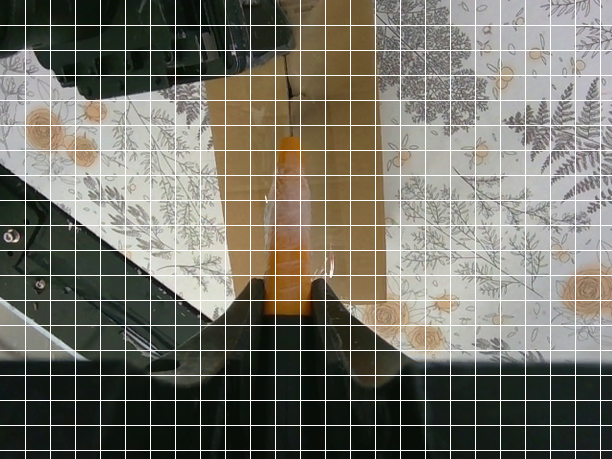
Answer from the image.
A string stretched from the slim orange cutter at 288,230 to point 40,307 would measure 39.8 cm.
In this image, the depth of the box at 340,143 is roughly 23.2 cm.
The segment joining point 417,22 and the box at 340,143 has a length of 15.9 cm.
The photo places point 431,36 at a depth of 32.5 cm.
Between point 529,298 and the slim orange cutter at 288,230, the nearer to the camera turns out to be the slim orange cutter at 288,230.
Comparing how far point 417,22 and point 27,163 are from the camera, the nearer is point 417,22.
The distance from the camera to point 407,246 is 36.5 cm.
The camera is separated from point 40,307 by 41.3 cm.
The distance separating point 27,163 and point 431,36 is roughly 37.8 cm.
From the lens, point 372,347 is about 8.3 cm away.
